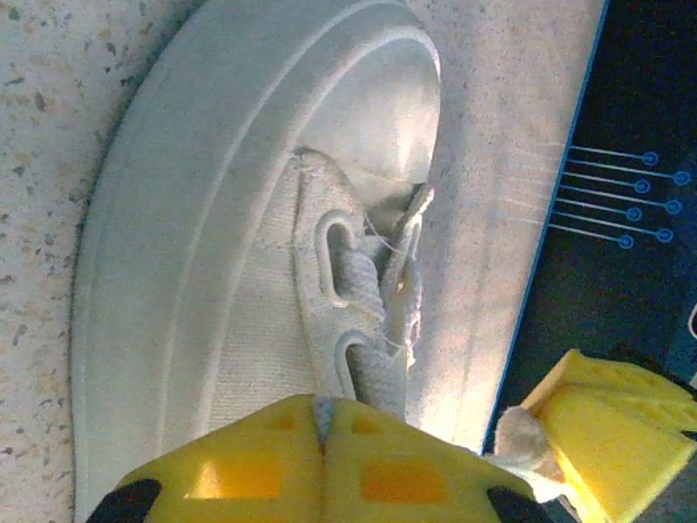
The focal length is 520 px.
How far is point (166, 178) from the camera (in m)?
0.11
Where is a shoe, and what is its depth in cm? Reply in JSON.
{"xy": [245, 269], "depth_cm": 11.2}
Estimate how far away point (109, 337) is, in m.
0.12
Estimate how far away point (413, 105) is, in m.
0.14
